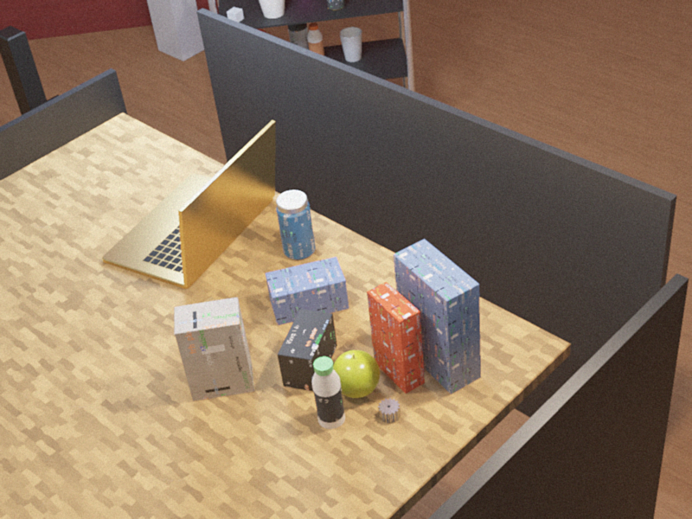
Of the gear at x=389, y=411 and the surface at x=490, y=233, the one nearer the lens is the gear at x=389, y=411.
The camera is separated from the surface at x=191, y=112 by 12 ft.
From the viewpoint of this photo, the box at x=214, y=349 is 6 ft away.
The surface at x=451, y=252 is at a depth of 8 ft.
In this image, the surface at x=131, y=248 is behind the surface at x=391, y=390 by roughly 1 ft.
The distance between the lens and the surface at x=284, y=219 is 7 ft.
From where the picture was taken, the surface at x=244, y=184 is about 7 ft away.
